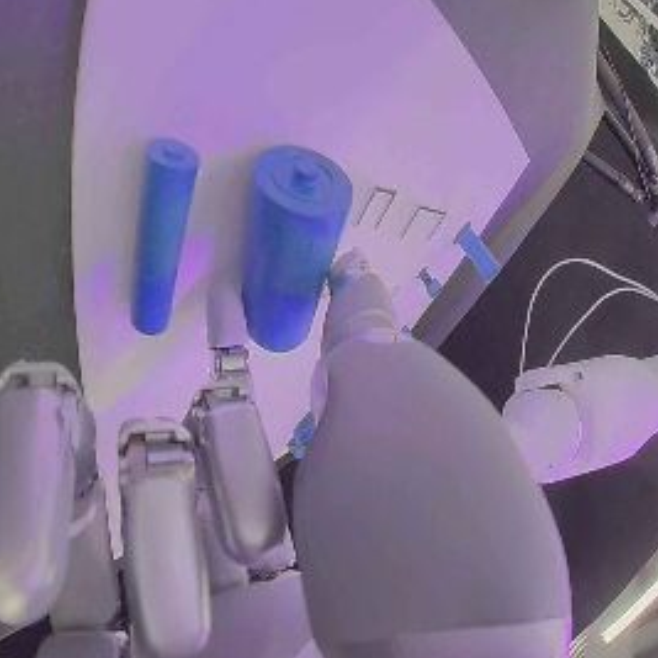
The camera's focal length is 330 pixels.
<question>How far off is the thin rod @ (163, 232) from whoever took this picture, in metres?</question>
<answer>0.081 m from the camera.</answer>
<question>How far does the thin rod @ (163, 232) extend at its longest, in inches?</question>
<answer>It measures roughly 1.9 in.</answer>
